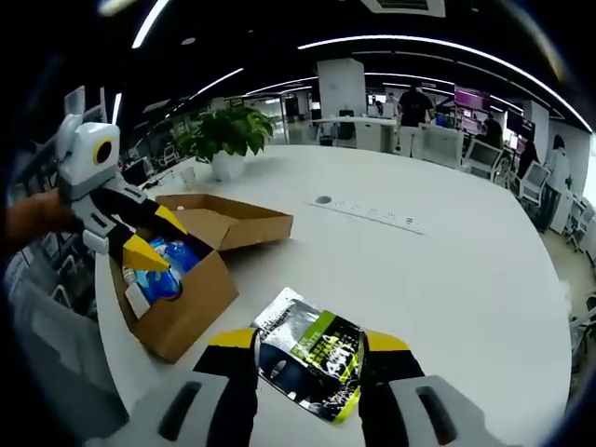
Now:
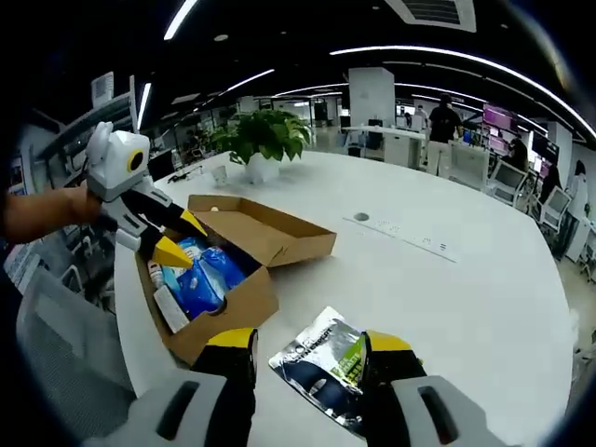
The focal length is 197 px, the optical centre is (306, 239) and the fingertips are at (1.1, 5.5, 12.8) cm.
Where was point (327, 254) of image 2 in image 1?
[285, 237]
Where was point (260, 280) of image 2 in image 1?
[213, 264]
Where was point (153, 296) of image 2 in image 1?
[124, 294]
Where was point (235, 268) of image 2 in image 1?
[193, 257]
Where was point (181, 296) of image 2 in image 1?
[150, 292]
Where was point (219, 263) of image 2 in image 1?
[180, 254]
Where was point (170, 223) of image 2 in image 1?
[144, 222]
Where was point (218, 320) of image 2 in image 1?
[177, 305]
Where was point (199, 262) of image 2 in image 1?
[164, 256]
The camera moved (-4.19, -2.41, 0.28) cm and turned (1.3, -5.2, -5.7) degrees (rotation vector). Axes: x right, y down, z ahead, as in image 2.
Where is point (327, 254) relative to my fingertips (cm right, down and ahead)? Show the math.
In image 1: (285, 237)
Lens distortion: small
Without the rotation = (285, 237) rotated by (-1.3, 5.2, 5.7) degrees = (303, 240)
Shift in x = 303 - 327 = -24 px
Pixels from centre = 303 - 306 = -3 px
Depth = (focal length * move right - pixels from centre * move ahead) / shift = (197 * (-4.19) - (-3) * 0.28) / (-24) = (-825.43 - (-0.84)) / (-24) = -824.59 / (-24) = 34.4 cm
Right of the camera = (x - centre x) * depth / focal length = (327 - 306) * 34.4 / 197 = 3.7 cm
Down from the camera = (y - centre y) * depth / focal length = (254 - 239) * 34.4 / 197 = 2.6 cm
Offset = (right, down, depth) - fingertips = (3.7, 2.6, 34.4) - (1.1, 5.5, 12.8) = (2.6, -2.9, 21.6) cm
Between the fingers? no
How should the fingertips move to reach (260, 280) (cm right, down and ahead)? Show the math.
In image 1: (213, 264)
Lens distortion: too large to triangulate
Estimated depth: about 22.9 cm
Right of the camera: about -5.6 cm
Down from the camera: about 5.0 cm
Offset = (right, down, depth) - fingertips = (-5.6, 5.0, 22.9) - (1.1, 5.5, 12.8) = (-6.7, -0.5, 10.1) cm
Between the fingers? no
